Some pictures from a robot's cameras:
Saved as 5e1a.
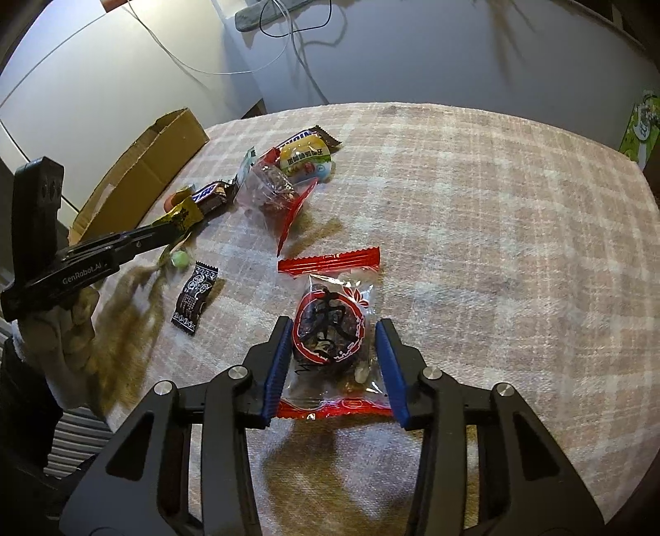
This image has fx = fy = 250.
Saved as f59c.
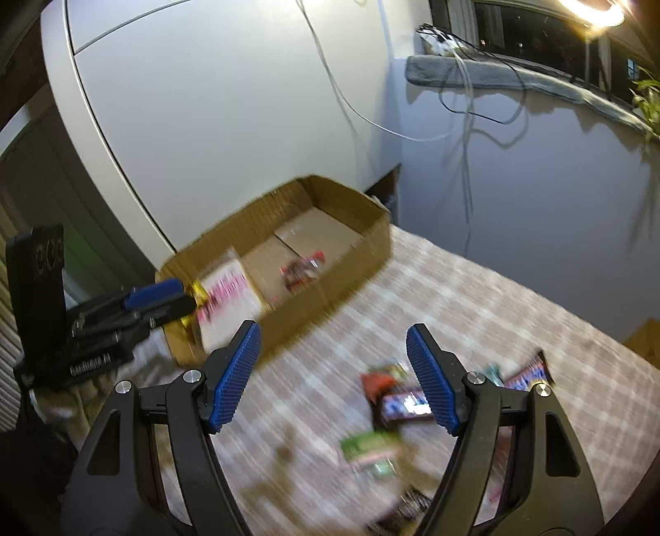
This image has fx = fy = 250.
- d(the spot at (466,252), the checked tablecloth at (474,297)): 0.57 m
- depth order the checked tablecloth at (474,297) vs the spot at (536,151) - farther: The spot at (536,151)
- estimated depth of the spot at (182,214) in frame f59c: 0.33 m
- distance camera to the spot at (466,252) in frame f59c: 0.73 m
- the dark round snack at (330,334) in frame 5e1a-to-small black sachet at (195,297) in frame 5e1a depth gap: 0.05 m
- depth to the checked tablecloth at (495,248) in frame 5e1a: 0.13 m
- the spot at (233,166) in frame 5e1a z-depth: 0.25 m
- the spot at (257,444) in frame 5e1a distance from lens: 0.11 m
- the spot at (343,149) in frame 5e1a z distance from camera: 0.21 m
